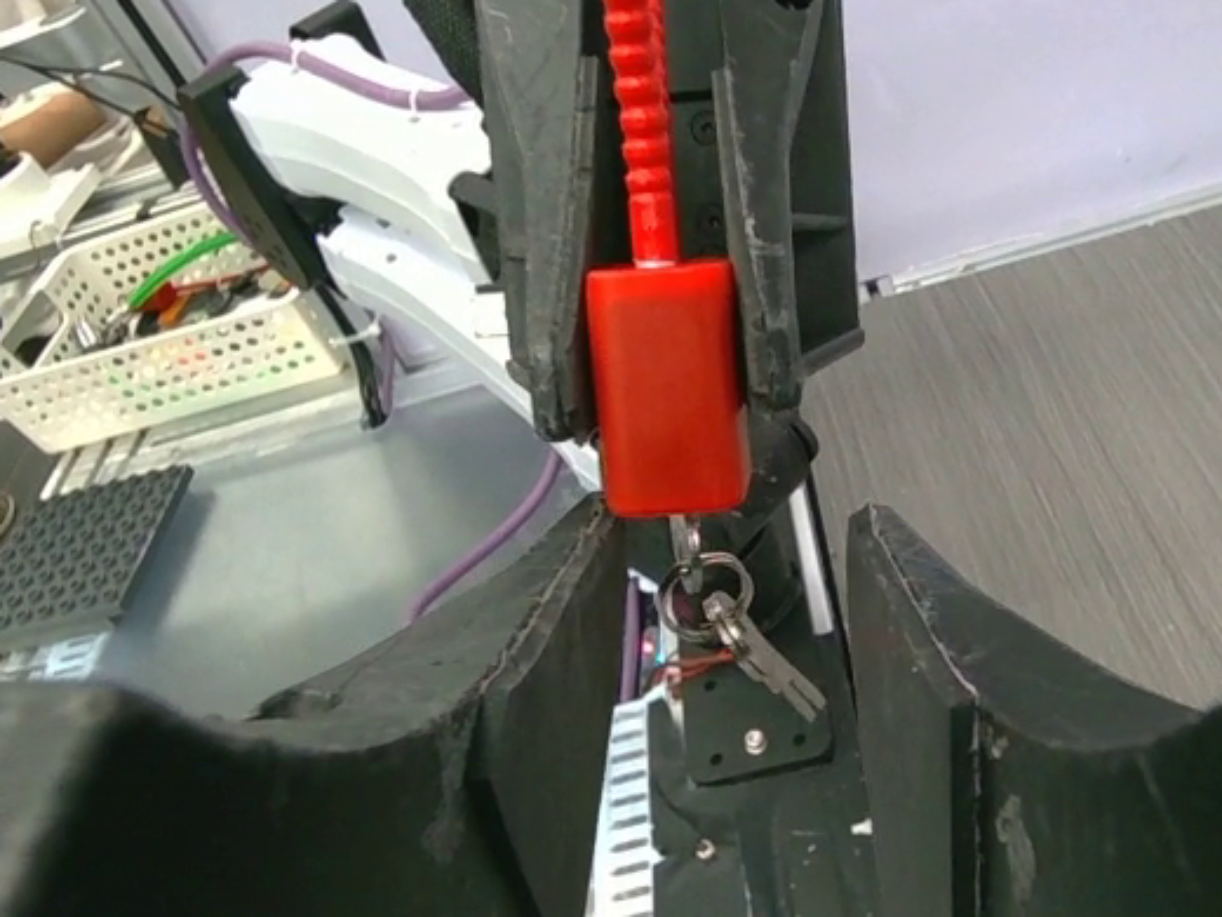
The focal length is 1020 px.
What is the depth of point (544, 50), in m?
0.159
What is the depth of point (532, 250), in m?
0.134
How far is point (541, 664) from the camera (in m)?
0.087
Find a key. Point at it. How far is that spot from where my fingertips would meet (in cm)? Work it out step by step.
Where the fingertips would meet: pixel (734, 523), depth ≈ 14.9 cm
Key: pixel (760, 661), depth ≈ 49.6 cm
Ahead = object depth - fingertip depth = 49.6 - 14.9 = 34.7 cm
Right of the fingertips ≈ 0.6 cm
Down from the fingertips ≈ 10.7 cm
Total distance = sqrt(ahead^2 + right^2 + down^2) = sqrt(34.7^2 + 0.6^2 + 10.7^2) = 36.3 cm
